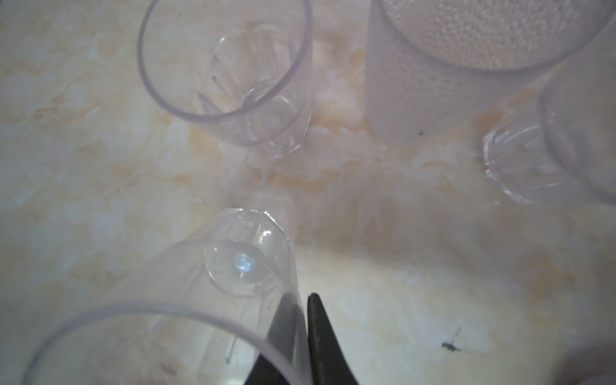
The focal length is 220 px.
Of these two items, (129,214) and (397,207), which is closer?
(397,207)

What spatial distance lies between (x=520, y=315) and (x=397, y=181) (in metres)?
0.106

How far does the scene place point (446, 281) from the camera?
145mm

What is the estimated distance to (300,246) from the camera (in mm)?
163

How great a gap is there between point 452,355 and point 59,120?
0.386 meters

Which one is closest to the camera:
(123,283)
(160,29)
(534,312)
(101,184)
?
(160,29)

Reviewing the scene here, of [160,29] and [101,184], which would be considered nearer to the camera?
[160,29]

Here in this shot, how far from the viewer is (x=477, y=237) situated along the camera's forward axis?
0.482 feet

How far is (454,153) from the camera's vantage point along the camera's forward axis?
0.519 ft

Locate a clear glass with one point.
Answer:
(186, 300)

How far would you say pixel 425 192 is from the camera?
0.514ft

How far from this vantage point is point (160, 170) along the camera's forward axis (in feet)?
0.629

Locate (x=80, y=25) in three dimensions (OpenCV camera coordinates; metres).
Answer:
(-0.242, -0.163, 0.238)

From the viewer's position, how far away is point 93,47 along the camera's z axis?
230 millimetres

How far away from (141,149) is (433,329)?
0.268 m

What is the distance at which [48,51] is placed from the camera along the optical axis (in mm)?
239

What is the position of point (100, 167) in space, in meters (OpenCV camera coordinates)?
(-0.185, -0.013, 0.201)

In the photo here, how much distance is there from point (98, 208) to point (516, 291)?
1.077ft
